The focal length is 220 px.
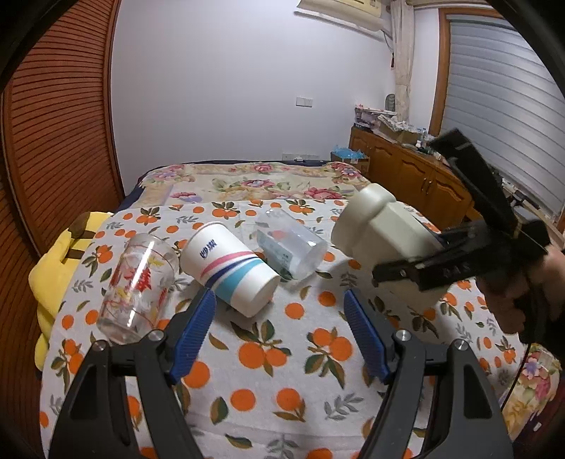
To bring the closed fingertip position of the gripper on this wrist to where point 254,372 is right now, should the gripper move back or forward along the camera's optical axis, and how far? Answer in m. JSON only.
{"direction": "forward", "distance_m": 0.030}

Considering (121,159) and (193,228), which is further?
(121,159)

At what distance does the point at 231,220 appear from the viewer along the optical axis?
1.134ft

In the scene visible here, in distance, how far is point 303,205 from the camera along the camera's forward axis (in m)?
0.407

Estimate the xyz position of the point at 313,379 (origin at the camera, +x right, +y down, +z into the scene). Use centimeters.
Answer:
(2.8, 12.7, 15.9)

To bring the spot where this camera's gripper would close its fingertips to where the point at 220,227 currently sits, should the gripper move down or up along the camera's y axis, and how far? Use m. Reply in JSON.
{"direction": "up", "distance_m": 0.042}

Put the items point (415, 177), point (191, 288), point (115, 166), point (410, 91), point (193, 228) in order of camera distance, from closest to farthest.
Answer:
point (191, 288)
point (193, 228)
point (115, 166)
point (415, 177)
point (410, 91)

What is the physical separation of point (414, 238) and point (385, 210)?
0.041m

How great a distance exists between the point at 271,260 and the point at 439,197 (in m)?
1.481

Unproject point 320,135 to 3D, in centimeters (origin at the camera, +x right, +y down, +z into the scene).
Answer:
(41.8, -105.2, 211.5)

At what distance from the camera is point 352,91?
1.846 meters

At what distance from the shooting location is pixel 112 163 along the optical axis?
0.855m

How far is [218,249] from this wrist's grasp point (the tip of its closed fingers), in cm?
8.9

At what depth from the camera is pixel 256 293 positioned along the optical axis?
0.585ft

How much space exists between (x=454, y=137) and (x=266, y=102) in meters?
2.066

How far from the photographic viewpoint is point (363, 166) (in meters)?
1.869

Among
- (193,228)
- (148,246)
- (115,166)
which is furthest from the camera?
(115,166)

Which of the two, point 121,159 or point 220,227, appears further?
point 121,159

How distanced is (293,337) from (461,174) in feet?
0.671

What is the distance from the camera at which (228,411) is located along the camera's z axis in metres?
0.127

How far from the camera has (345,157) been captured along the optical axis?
6.084 ft

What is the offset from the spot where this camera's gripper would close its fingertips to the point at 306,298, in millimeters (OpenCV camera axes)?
(29, 36, 105)

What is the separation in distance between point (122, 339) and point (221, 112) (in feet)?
6.781

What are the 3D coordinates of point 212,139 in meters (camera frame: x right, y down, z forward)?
(-0.660, -0.918, 1.883)

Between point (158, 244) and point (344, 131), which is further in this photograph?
point (344, 131)

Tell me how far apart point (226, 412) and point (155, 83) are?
2.248m

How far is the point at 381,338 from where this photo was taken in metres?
0.073
